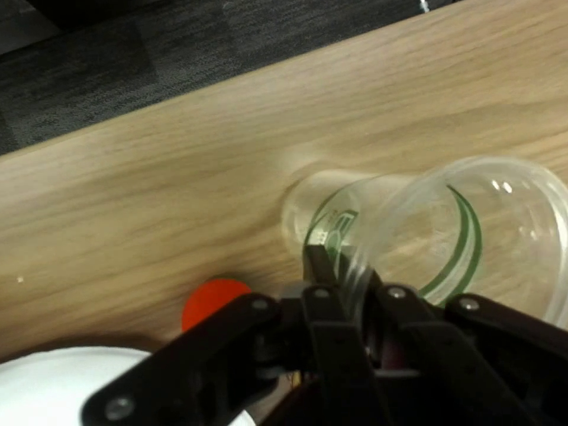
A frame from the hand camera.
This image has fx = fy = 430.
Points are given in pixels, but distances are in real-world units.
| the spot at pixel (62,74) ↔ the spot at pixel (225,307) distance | 125.2 cm |
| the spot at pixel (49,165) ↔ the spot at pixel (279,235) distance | 12.6 cm |
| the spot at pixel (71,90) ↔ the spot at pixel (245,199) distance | 113.2 cm |
